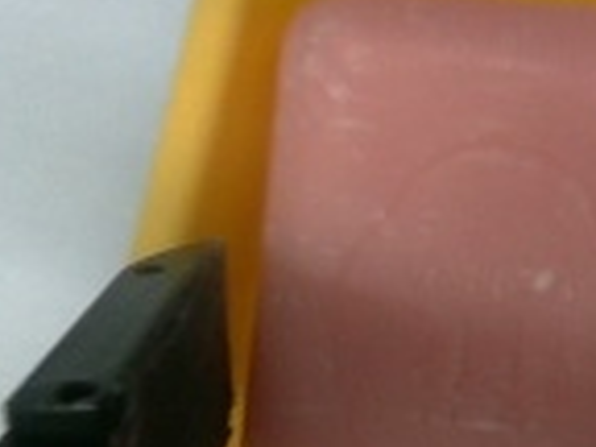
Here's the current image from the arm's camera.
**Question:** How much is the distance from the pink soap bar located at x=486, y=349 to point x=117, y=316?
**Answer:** 3.8 cm.

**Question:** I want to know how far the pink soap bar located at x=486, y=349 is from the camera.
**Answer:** 9.3 cm.

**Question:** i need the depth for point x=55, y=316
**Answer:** 14.9 cm.

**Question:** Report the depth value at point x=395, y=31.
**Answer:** 10.0 cm.

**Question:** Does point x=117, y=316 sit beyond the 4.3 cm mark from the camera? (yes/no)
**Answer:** Yes.

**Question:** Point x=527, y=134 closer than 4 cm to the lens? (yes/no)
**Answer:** No.

